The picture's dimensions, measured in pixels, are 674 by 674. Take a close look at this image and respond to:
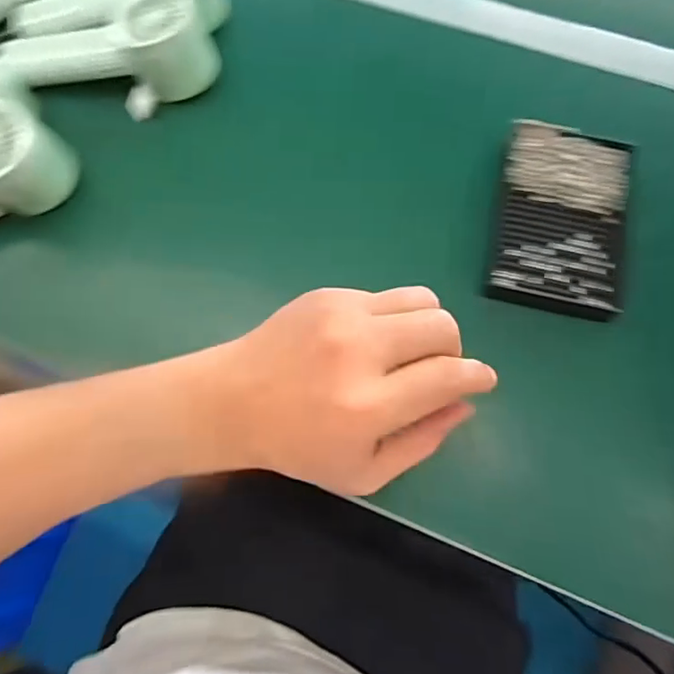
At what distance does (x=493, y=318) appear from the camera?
20.39 inches

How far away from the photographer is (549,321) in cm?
47.8

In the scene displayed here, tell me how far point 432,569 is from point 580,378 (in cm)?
22.9

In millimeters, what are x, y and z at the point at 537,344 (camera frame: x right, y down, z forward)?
(180, 4, 489)

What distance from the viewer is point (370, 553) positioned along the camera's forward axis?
0.556 meters

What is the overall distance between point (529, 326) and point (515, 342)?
0.072 feet

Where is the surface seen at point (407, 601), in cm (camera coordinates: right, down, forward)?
(6.6, 24.7, 53.5)

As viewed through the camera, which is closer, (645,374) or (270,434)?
(270,434)

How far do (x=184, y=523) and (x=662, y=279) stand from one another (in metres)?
0.482

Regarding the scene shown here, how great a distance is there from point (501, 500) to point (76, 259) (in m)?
0.455

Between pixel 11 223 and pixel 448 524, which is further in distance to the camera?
pixel 448 524

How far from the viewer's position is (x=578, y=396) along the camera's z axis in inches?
18.19

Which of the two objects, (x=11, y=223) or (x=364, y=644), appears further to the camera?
(x=364, y=644)

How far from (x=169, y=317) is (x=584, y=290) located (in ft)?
1.310

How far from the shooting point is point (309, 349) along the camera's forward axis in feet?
0.790

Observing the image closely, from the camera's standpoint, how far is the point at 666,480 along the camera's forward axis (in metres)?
0.401

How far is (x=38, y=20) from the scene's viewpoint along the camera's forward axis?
0.419m

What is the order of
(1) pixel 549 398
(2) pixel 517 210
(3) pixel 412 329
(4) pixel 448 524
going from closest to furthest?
1. (3) pixel 412 329
2. (2) pixel 517 210
3. (1) pixel 549 398
4. (4) pixel 448 524

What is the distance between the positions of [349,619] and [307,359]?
406 millimetres

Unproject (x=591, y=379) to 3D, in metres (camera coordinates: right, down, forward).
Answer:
(0.209, 0.033, 0.452)

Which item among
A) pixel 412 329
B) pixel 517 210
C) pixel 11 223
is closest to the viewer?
pixel 412 329

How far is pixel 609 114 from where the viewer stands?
438mm

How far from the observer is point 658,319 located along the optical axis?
15.61 inches
